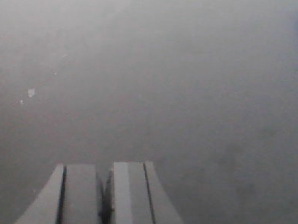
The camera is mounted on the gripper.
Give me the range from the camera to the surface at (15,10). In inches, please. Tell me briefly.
From where the picture was taken, the surface at (15,10) is about 21.9 inches away.
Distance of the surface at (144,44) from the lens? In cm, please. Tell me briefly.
The surface at (144,44) is at a depth of 44.9 centimeters.
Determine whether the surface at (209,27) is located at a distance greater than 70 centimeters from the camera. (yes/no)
no
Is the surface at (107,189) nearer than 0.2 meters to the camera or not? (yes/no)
yes
